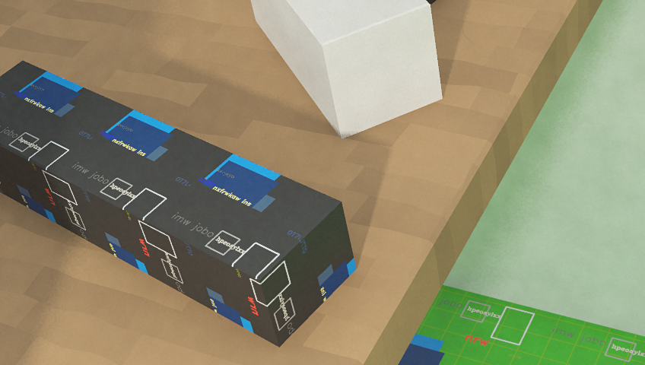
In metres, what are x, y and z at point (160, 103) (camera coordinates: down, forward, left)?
(-0.038, 0.567, 0.077)

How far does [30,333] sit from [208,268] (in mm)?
84

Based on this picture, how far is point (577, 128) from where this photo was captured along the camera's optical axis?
1400 mm

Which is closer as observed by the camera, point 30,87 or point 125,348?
point 125,348

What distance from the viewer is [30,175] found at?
1.633 ft

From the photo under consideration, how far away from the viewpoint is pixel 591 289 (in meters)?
1.576

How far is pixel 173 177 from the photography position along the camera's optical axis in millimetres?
463

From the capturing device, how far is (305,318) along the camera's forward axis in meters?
0.445

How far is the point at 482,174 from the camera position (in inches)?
19.81

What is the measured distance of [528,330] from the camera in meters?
1.631

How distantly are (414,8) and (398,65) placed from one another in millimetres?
27

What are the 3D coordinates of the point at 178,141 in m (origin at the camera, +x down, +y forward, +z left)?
(-0.017, 0.480, 0.059)

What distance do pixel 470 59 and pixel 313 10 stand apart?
86 millimetres

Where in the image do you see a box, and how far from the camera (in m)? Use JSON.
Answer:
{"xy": [172, 203], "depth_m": 0.452}

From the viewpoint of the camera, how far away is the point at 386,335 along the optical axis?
44.3cm

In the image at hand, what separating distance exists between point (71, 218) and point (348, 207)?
0.116 metres

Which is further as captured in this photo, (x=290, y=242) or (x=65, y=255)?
(x=65, y=255)

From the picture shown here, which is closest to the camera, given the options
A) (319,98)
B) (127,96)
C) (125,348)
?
(125,348)
